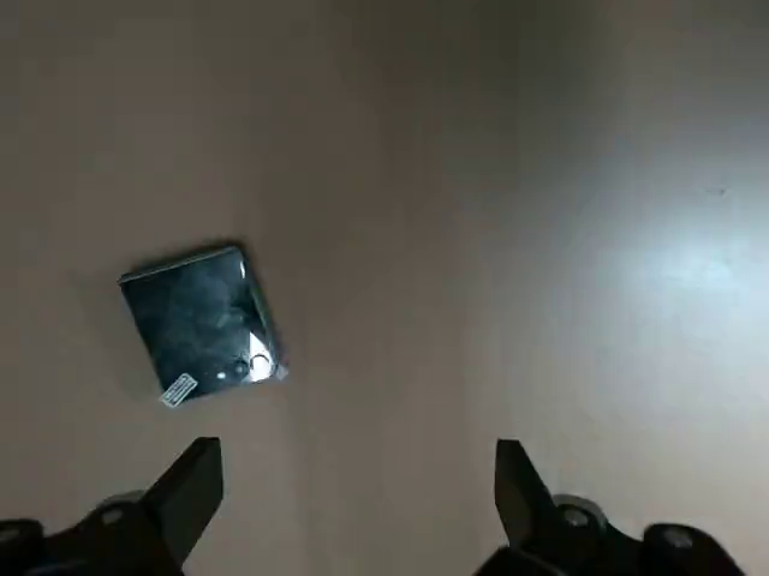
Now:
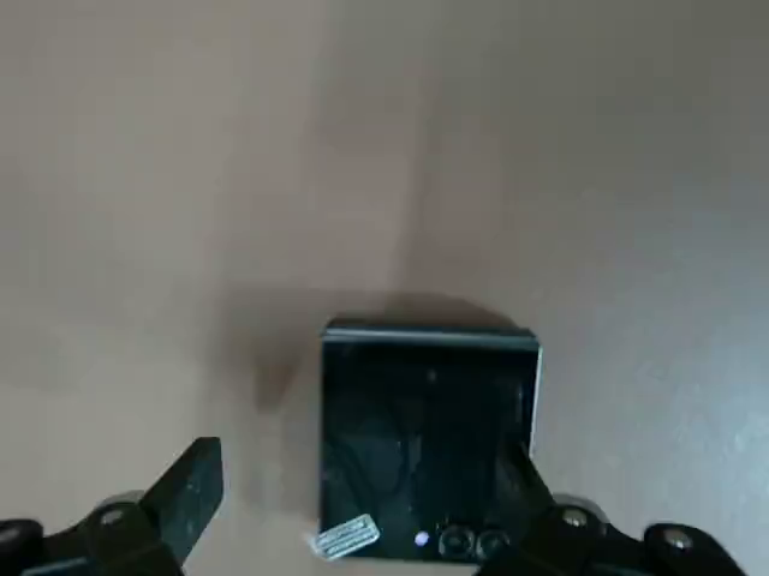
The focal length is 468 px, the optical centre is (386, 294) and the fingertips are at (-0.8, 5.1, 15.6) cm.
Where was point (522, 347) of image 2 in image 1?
[228, 252]
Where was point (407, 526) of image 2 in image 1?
[211, 370]
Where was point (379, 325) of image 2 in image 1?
[151, 266]
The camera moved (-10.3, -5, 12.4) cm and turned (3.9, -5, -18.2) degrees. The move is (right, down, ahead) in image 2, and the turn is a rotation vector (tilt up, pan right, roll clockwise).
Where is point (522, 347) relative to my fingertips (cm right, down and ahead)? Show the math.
Match in image 1: (228, 252)
Lens distortion: small
Corrected for the turn = (228, 252) rotated by (-3.9, 5, 18.2) degrees = (288, 245)
Disparity in x = 288 - 522 = -234 px
Pixels from centre = 288 - 386 = -98 px
Depth = (focal length * move right - pixels from centre * move ahead) / disparity = (468 * (-10.3) - (-98) * 12.4) / (-234) = (-4820.4 - (-1215.2)) / (-234) = -3605.2 / (-234) = 15.4 cm
Right of the camera = (x - centre x) * depth / focal length = (522 - 386) * 15.4 / 468 = 4.5 cm
Down from the camera = (y - centre y) * depth / focal length = (347 - 294) * 15.4 / 468 = 1.7 cm
Offset = (right, down, depth) - fingertips = (4.5, 1.7, 15.4) - (-0.8, 5.1, 15.6) = (5.3, -3.4, -0.2) cm
Between the fingers? no
